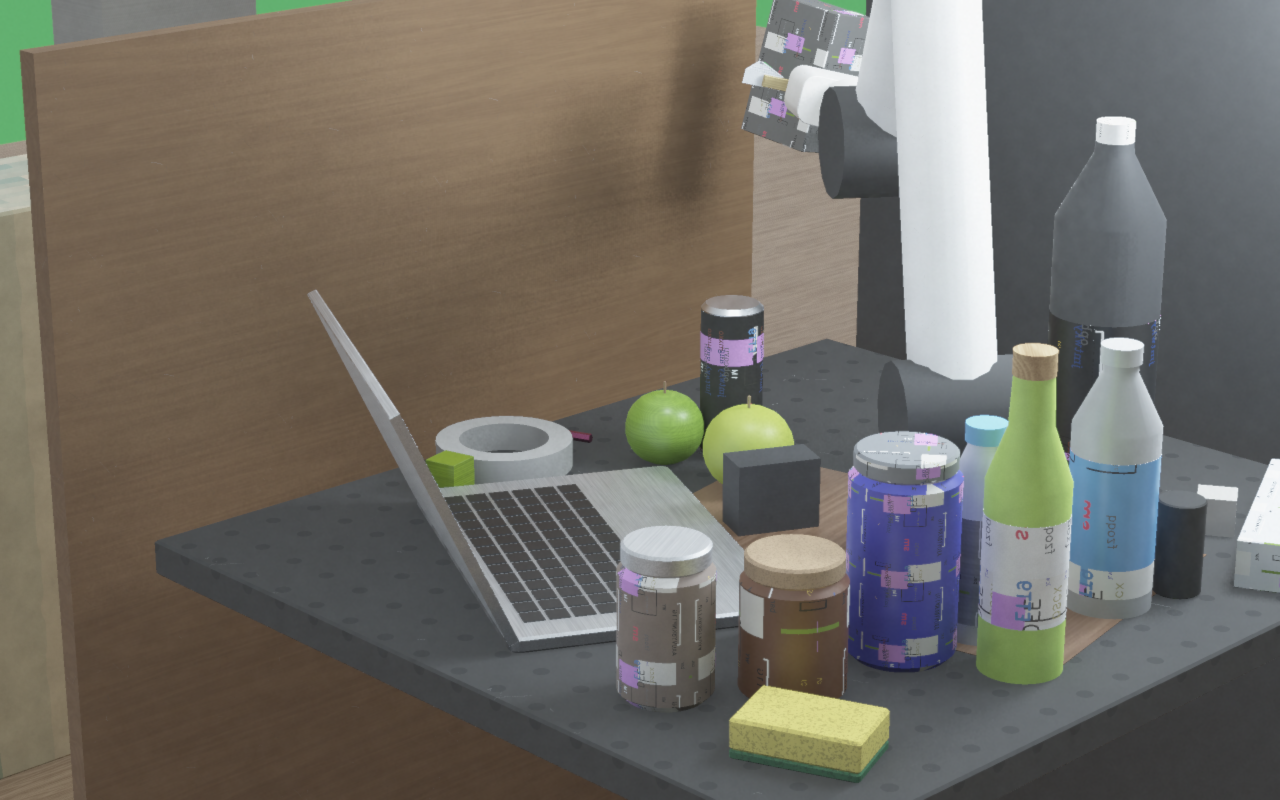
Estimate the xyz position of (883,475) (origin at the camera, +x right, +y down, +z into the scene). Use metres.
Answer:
(0.165, 0.051, 1.787)

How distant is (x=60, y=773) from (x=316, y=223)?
4.230ft

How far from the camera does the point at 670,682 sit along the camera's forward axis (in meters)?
1.756

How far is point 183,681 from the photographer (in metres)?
2.263

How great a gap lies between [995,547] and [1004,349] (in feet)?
2.374

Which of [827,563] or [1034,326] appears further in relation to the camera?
[1034,326]

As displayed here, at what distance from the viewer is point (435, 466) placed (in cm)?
215.6

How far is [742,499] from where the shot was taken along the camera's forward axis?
2066mm

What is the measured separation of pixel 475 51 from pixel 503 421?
333mm

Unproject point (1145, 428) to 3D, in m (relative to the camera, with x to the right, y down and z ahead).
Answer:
(0.360, 0.020, 1.881)

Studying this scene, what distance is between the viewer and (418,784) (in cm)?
248.9

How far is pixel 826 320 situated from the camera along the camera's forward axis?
203.13 inches

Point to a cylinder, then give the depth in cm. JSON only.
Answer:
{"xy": [1179, 544], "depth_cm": 194.2}

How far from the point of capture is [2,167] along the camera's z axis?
129.95 inches

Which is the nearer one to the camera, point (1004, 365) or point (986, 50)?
point (1004, 365)

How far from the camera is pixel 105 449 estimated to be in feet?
7.055

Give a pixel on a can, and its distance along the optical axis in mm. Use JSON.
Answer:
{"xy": [730, 354], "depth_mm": 2207}

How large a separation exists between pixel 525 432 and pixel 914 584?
1.793 ft

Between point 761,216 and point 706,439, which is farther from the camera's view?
point 761,216
